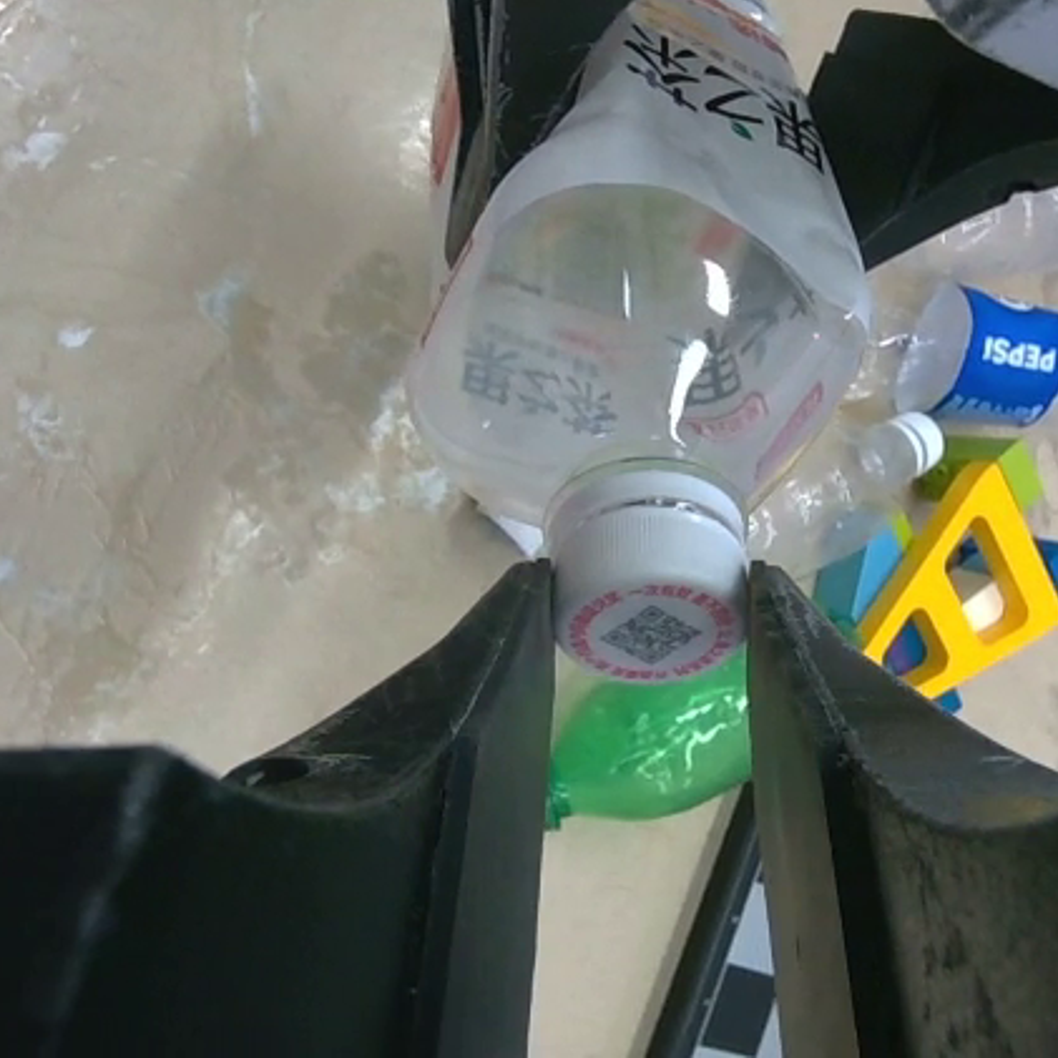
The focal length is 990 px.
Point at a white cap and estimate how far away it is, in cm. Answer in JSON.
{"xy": [649, 549], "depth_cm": 13.9}
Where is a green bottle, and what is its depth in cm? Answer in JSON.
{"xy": [644, 750], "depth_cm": 37.6}
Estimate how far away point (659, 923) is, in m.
0.43
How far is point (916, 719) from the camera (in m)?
0.09
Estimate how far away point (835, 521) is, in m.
0.42
